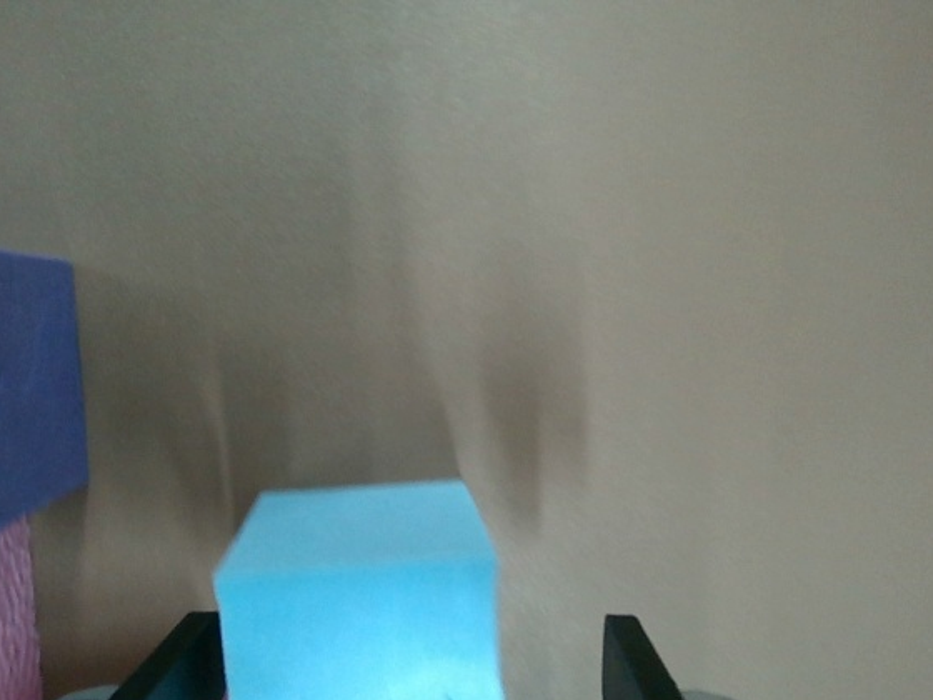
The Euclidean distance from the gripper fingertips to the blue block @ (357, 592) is 2.0 in.
